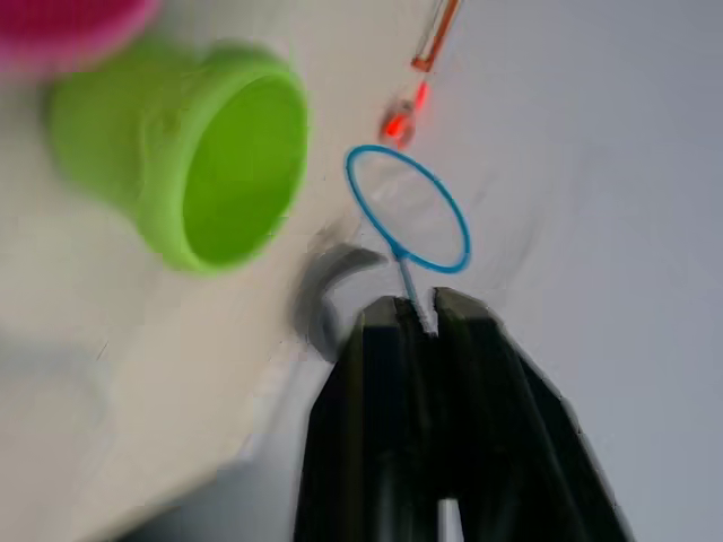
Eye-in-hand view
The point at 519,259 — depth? 56.3 centimetres
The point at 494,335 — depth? 7.0 centimetres
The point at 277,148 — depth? 21.5 centimetres
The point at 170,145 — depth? 14.9 centimetres
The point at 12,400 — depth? 23.1 centimetres
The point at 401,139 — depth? 54.9 centimetres
